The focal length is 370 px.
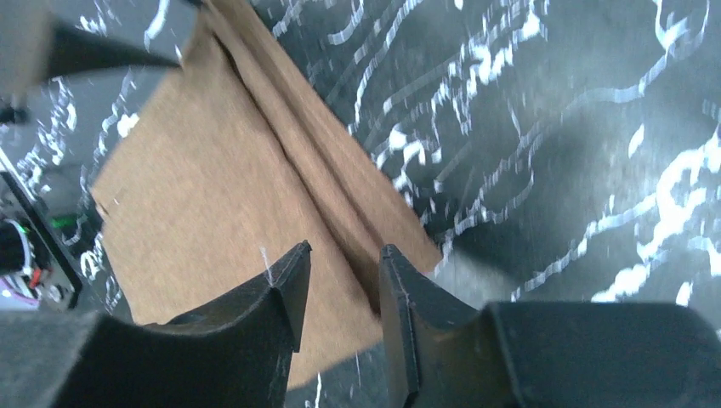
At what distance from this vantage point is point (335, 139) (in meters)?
0.217

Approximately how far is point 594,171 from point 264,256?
194 millimetres

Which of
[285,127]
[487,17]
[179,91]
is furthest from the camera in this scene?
[179,91]

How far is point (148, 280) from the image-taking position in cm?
33.0

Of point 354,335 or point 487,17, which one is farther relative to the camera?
point 354,335

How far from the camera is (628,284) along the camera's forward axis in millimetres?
162

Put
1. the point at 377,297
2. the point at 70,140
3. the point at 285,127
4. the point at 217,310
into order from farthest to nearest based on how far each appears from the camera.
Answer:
the point at 70,140
the point at 285,127
the point at 377,297
the point at 217,310

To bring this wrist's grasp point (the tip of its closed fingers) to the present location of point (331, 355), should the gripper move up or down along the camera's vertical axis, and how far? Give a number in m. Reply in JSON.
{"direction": "down", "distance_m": 0.075}

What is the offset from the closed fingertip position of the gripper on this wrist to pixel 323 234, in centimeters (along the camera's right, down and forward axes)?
(-1.5, -0.2, 7.4)

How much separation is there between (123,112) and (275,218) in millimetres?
193

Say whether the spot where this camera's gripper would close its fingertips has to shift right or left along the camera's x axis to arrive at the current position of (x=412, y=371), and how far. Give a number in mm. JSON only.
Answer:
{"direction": "right", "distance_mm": 18}

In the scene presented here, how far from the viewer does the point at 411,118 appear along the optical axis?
0.646 ft

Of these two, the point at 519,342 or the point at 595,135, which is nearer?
the point at 519,342

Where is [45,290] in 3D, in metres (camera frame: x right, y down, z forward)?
(-0.384, 0.100, 0.443)

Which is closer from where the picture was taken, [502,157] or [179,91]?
[502,157]

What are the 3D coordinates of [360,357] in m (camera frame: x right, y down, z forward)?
(-0.001, 0.096, 0.237)

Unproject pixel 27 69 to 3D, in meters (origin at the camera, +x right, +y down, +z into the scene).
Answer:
(-0.124, -0.052, 0.136)

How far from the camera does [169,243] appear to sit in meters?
0.311

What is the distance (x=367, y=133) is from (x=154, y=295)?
25.4cm

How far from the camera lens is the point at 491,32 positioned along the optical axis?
17.2 centimetres

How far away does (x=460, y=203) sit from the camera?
19.1 cm

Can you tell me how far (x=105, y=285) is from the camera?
0.379 m

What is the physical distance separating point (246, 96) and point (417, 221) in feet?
0.460

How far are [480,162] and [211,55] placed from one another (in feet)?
0.641

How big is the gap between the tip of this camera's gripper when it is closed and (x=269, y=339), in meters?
0.067

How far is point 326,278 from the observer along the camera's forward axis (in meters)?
0.223

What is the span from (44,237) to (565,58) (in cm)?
53.0
